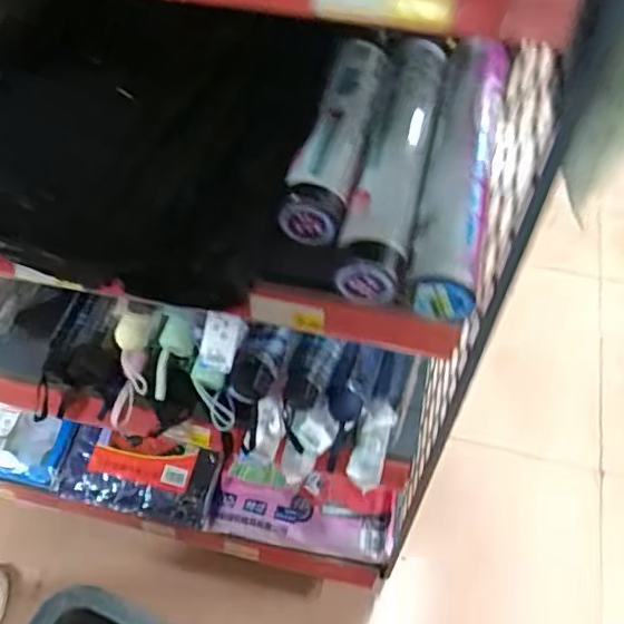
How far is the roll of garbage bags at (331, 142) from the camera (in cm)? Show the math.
Edges: (363, 39), (299, 244)
True size ≈ 17.8 cm
Apparent size = √((363 − 299)² + (244 − 39)²) = 215 px
Focal length ≈ 640 px
Distance from the camera = focal length × true size ÷ apparent size = 640 × 17.8 ÷ 215 = 53.0 cm
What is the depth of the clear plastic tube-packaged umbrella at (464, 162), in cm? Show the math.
Edges: (478, 38), (437, 318)
True size ≈ 22.4 cm
Apparent size = √((478 − 437)² + (318 − 38)²) = 283 px
Distance from the camera = focal length × true size ÷ apparent size = 640 × 22.4 ÷ 283 = 50.7 cm
